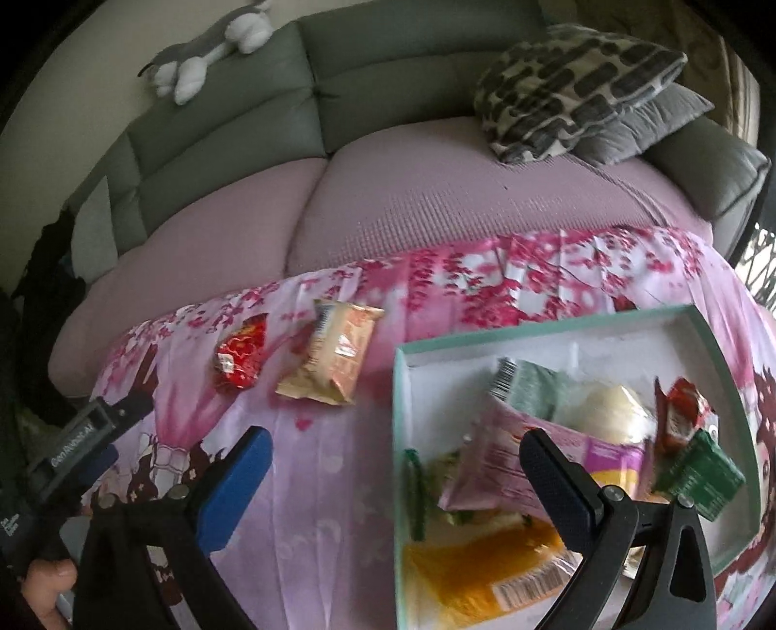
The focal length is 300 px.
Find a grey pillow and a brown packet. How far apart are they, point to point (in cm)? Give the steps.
Grey pillow: pixel (524, 101), depth ≈ 32.8 cm
Brown packet: pixel (327, 377), depth ≈ 21.8 cm
Difference in the image plane ≈ 48.8 cm
Depth difference = 32.8 - 21.8 = 11.0 cm
Distance = √(difference in the image plane² + depth difference²) = √(48.8² + 11.0²) = 50.0 cm
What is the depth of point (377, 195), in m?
0.417
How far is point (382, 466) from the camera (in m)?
0.202
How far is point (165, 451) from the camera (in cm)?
24.3
